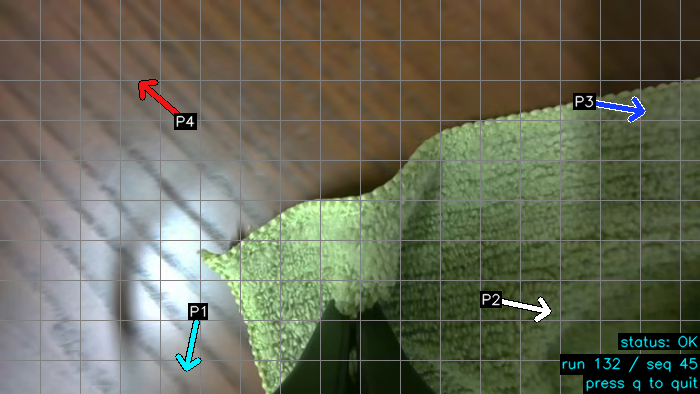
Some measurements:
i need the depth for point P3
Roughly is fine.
8 centimeters
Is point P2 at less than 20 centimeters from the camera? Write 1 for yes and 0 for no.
1
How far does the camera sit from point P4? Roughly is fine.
9 centimeters
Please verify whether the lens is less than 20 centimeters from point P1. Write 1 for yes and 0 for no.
1
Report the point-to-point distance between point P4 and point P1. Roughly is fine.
8 centimeters
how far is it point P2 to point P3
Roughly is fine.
5 centimeters
